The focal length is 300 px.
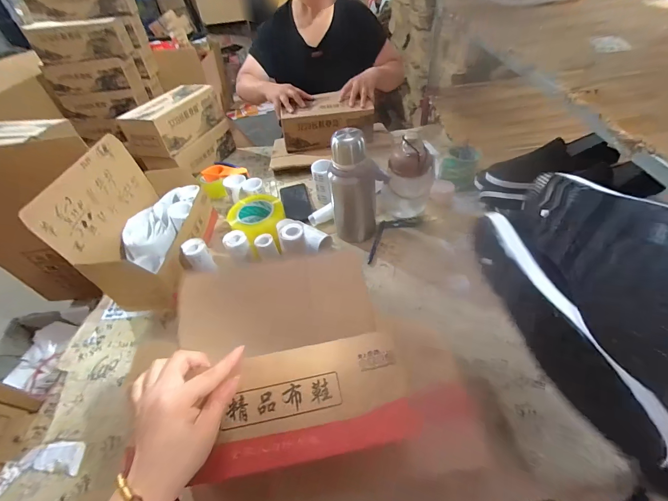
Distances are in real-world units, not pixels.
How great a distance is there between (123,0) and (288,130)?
1.049 m

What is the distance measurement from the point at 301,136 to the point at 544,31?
0.907 meters

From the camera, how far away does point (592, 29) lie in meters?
0.902

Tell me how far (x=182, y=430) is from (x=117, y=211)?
579 millimetres

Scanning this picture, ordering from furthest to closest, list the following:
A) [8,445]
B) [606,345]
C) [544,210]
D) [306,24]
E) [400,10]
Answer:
[400,10] > [306,24] > [8,445] > [544,210] > [606,345]

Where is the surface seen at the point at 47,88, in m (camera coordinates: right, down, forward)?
(-1.272, -0.718, 1.329)

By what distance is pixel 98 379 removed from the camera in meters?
0.530

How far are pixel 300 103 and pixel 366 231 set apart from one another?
1.856ft

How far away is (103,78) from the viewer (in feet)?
4.149

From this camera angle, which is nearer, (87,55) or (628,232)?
(628,232)

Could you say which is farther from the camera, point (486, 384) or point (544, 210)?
point (486, 384)

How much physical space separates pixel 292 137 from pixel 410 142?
46.7 cm

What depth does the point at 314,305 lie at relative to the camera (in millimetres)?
496

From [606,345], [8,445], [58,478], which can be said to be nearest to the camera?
[606,345]

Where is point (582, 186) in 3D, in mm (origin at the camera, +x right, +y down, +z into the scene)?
(221, -57, 266)

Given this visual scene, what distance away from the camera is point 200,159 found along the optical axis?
999 mm

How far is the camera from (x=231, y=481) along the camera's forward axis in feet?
1.346

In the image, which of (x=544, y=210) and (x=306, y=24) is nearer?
(x=544, y=210)

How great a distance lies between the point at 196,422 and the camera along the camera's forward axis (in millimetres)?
265

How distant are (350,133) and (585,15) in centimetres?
94.2

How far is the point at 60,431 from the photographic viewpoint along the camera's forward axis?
476mm

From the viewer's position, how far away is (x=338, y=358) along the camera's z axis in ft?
1.088

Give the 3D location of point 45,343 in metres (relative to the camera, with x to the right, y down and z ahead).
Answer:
(-0.921, 0.299, 0.942)
